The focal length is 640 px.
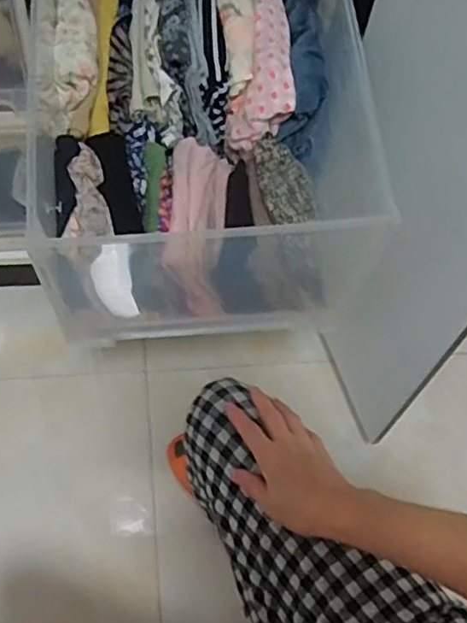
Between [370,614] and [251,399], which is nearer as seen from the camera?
[370,614]

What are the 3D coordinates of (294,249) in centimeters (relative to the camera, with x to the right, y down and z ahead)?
(7.1, -7.2, 76.0)

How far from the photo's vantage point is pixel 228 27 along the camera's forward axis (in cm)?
83.3

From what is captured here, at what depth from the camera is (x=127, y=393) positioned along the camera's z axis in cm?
114.5

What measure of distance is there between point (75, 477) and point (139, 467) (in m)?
0.110

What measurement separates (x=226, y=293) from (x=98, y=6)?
16.04 inches

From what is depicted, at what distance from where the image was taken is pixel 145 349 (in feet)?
3.891

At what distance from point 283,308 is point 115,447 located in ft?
1.513

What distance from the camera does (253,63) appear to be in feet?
2.713

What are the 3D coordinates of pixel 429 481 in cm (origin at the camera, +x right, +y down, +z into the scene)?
(34.2, 29.7, 111.0)

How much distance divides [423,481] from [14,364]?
0.883 meters

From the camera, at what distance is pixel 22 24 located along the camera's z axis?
2.710 ft

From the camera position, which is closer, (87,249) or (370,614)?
(370,614)

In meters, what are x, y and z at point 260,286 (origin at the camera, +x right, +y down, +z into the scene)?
(0.032, -0.029, 0.772)

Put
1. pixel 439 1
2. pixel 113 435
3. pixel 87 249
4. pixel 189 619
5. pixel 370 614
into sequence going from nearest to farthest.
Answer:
pixel 370 614 → pixel 87 249 → pixel 439 1 → pixel 113 435 → pixel 189 619

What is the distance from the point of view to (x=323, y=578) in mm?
538

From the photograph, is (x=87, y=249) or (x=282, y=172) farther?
(x=282, y=172)

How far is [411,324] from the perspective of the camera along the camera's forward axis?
41.30 inches

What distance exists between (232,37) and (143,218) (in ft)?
0.867

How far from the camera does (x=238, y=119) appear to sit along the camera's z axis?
0.851 meters

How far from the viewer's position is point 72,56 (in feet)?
2.613

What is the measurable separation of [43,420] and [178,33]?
665 millimetres

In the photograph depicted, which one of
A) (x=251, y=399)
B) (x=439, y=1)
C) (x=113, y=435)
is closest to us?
(x=251, y=399)
